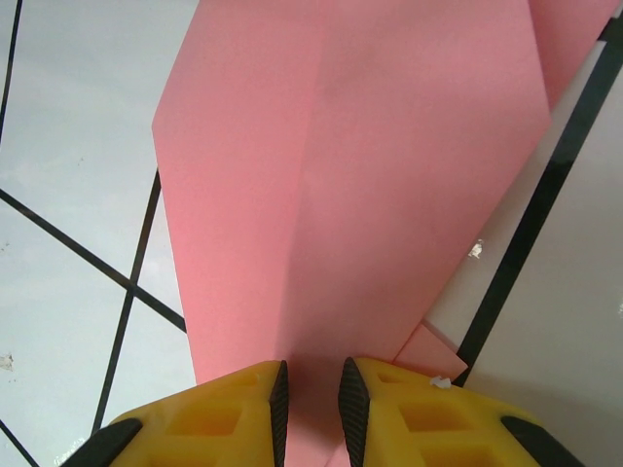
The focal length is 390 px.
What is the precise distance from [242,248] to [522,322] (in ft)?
0.224

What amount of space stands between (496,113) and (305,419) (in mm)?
83

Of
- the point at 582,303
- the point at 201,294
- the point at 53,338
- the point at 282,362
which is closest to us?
the point at 582,303

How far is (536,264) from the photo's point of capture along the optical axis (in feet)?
0.243

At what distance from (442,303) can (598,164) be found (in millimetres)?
39

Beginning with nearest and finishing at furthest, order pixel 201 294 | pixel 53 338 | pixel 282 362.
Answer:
pixel 282 362 < pixel 201 294 < pixel 53 338

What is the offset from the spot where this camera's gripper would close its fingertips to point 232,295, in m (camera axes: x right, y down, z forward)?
(-0.024, -0.018, 0.014)

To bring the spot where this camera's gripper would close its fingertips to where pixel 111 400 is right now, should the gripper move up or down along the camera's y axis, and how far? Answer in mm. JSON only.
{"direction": "down", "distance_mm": 24}

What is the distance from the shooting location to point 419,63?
79 millimetres

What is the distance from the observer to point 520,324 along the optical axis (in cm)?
7.6

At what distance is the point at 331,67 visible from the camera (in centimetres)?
8.9

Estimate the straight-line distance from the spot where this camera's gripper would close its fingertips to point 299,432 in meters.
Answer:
0.018

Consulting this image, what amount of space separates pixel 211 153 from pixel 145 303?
5.6 cm

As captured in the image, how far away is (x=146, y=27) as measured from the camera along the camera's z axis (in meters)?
0.120

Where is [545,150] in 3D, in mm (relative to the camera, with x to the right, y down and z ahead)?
(45, -17, 73)

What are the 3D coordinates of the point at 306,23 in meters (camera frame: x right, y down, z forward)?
(-0.001, -0.052, 0.093)

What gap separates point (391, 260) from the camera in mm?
85

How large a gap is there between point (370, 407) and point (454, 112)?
0.192ft

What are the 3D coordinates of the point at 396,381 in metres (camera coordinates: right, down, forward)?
(0.017, 0.029, 0.078)

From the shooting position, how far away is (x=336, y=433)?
9.4 cm

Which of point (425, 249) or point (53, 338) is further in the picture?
point (53, 338)

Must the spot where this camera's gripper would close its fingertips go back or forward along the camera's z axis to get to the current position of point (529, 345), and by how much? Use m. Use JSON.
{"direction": "back", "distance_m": 0.018}

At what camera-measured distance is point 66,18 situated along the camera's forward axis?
0.456 ft

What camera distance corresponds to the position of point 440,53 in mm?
77

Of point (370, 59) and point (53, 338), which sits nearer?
point (370, 59)

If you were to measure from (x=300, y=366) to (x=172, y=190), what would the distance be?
0.213 feet

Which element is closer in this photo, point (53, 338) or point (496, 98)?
point (496, 98)
